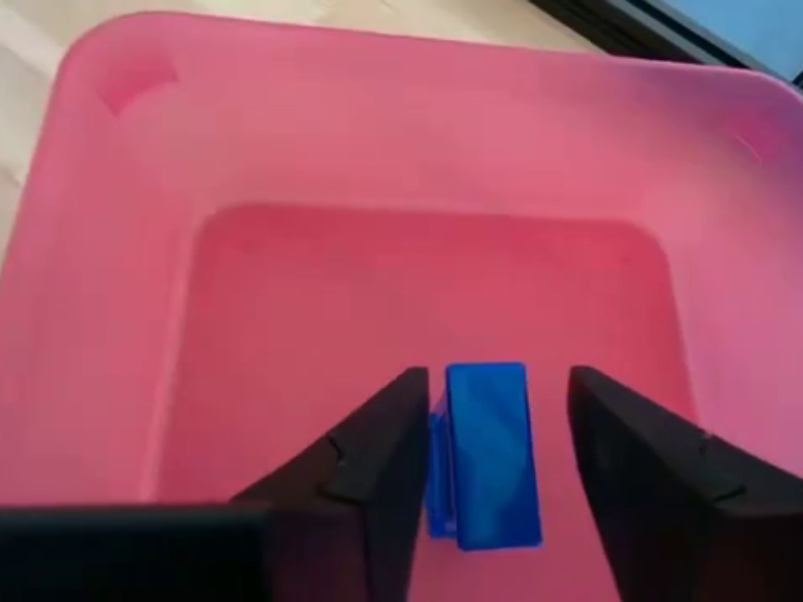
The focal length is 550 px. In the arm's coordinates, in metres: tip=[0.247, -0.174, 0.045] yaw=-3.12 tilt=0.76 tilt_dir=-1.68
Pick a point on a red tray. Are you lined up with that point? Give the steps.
Red tray: pixel (106, 266)
Where the gripper would land if lowered straight down: (507, 390)
Gap right in the image ≈ -0.091 m
Gap up in the image ≈ 0.031 m
Image right, in the arm's axes = (cos(yaw), sin(yaw)) = (cos(-3.12), sin(-3.12)) = (-1.000, -0.022)
Image up, in the arm's axes = (-sin(yaw), cos(yaw)) = (0.022, -1.000)
Move = gap right * image right + gap up * image up = -0.091 * (-1.000, -0.022) + 0.031 * (0.022, -1.000) = (0.092, -0.029) m
Target = tip + move = (0.247, -0.174) + (0.092, -0.029) = (0.339, -0.203) m
Length of the move = sqrt(0.092^2 + (-0.029)^2) = 0.096 m
Lined up (within 0.02 m)? 0.096 >= 0.02, so no
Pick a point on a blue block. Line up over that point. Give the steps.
Blue block: pixel (491, 452)
Where the gripper would land if lowered straight down: (507, 390)
Gap right in the image ≈ -0.004 m
Gap up in the image ≈ -0.013 m
Image right, in the arm's axes = (cos(yaw), sin(yaw)) = (cos(-3.12), sin(-3.12)) = (-1.000, -0.022)
Image up, in the arm's axes = (-sin(yaw), cos(yaw)) = (0.022, -1.000)
Move = gap right * image right + gap up * image up = -0.004 * (-1.000, -0.022) + (-0.013) * (0.022, -1.000) = (0.004, 0.013) m
Target = tip + move = (0.247, -0.174) + (0.004, 0.013) = (0.251, -0.161) m
Length of the move = sqrt(0.004^2 + 0.013^2) = 0.014 m
Lined up to begin with (within 0.02 m)? 0.014 < 0.02, so yes
